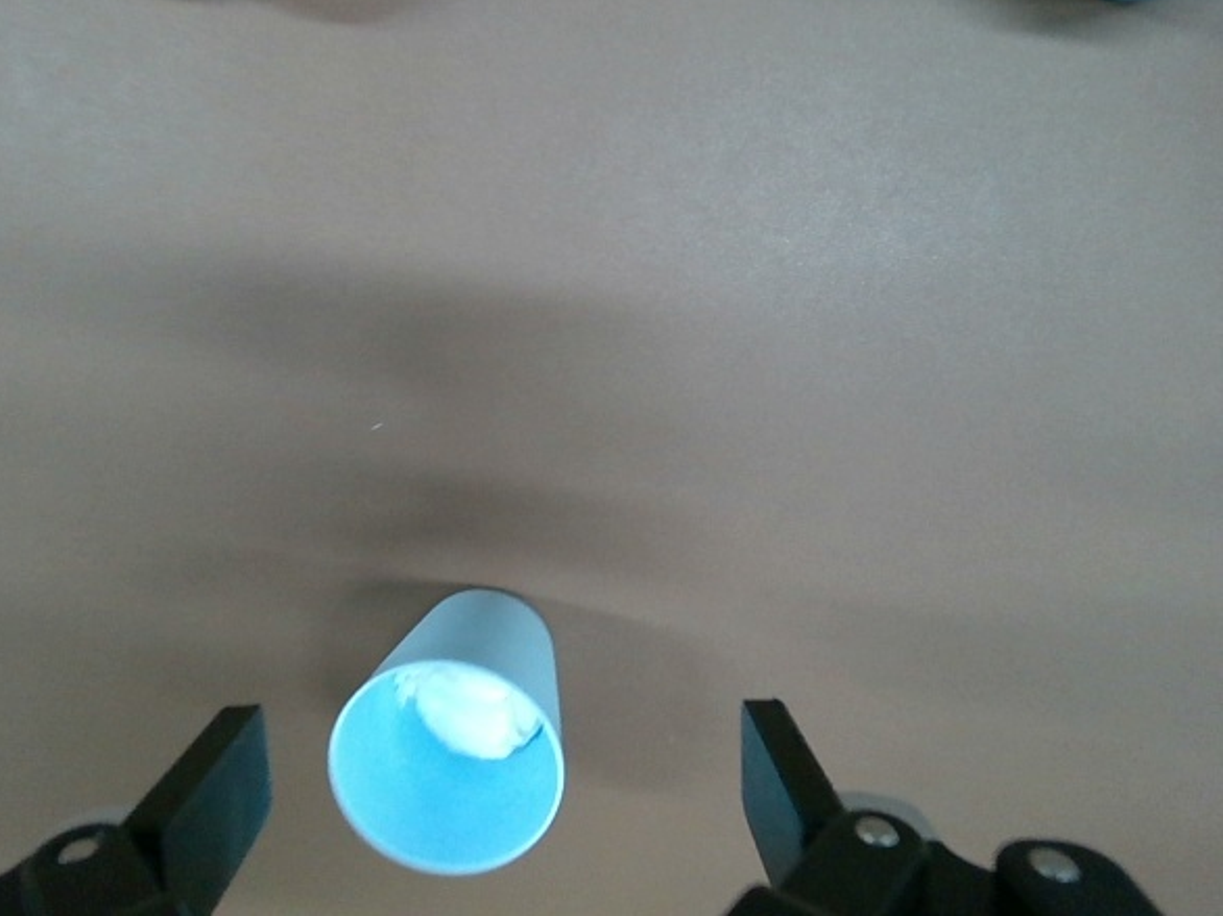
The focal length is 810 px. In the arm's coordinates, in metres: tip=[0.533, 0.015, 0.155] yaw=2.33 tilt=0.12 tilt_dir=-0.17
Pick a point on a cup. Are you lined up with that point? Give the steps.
Cup: pixel (445, 758)
Spot straight below the gripper: (567, 493)
Gap right in the picture ≈ -0.044 m
Gap up in the picture ≈ -0.095 m
Picture right, in the arm's axes = (cos(yaw), sin(yaw)) = (cos(2.33), sin(2.33)) = (-0.688, 0.725)
Picture up, in the arm's axes = (-sin(yaw), cos(yaw)) = (-0.725, -0.688)
Move = gap right × picture right + gap up × picture up = -0.044 × (-0.688, 0.725) + (-0.095) × (-0.725, -0.688) = (0.099, 0.033) m
Goal = tip + move = (0.533, 0.015) + (0.099, 0.033) = (0.632, 0.048) m
Distance to move = √(0.099² + 0.033²) = 0.104 m
Lined up (within 0.02 m)? 0.104 ≥ 0.02, so no
